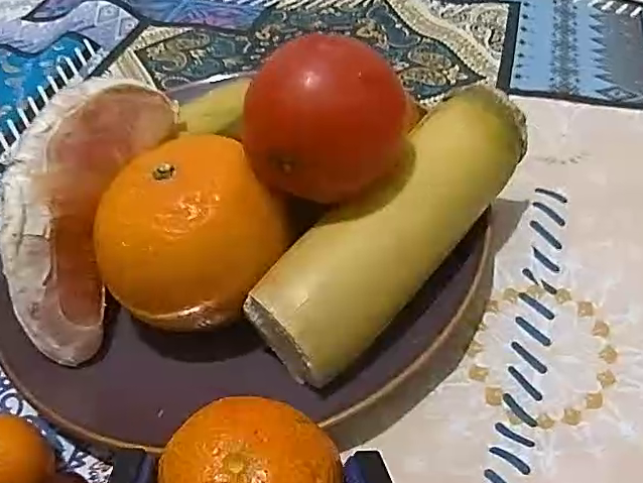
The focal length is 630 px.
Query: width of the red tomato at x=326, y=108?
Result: 46 mm
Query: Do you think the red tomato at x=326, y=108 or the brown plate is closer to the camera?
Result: the red tomato
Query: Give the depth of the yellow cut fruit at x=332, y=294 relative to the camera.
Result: 173 mm
